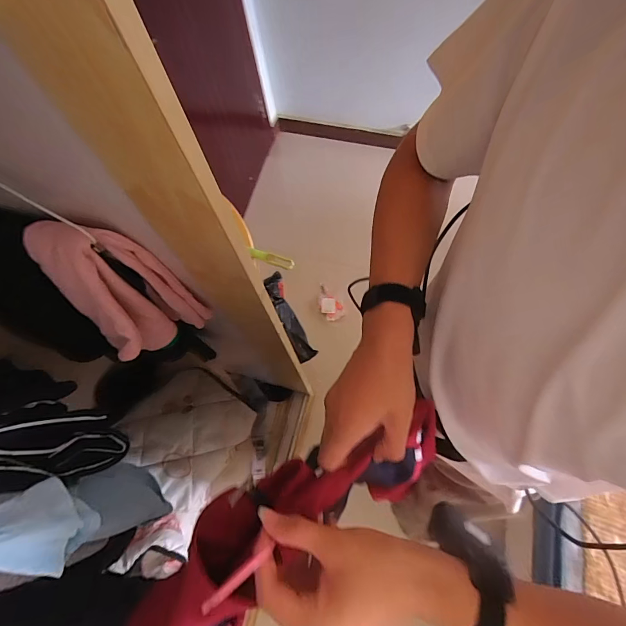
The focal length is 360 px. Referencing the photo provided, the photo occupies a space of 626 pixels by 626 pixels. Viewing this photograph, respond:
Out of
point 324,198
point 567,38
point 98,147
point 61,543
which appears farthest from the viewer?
point 324,198

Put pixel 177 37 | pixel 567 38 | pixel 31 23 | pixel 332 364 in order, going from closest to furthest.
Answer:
pixel 567 38
pixel 31 23
pixel 177 37
pixel 332 364

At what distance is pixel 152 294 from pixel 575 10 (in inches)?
23.08

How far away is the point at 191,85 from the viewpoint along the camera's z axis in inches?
58.96

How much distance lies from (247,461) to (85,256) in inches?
37.04

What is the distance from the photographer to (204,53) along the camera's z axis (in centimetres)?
131.7

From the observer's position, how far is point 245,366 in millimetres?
1365

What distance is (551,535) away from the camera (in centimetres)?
97.5

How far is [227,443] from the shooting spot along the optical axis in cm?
118.1

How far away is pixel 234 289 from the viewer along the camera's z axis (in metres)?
0.582

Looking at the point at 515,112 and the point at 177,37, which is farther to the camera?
the point at 177,37

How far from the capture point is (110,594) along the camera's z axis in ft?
1.997

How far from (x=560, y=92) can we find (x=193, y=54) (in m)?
1.505

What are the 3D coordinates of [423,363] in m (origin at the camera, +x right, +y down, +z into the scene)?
(0.150, 0.065, 0.488)

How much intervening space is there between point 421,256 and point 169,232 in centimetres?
30.0

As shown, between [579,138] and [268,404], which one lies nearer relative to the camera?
[579,138]

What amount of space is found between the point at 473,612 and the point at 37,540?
1.274ft

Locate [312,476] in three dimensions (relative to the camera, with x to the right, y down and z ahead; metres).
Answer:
(0.001, 0.147, 0.350)

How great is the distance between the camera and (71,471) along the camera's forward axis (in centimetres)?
49.4

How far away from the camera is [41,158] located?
0.407m

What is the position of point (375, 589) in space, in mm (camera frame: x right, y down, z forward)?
(48, 204, 289)

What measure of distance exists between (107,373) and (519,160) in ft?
3.969

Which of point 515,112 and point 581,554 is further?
point 581,554
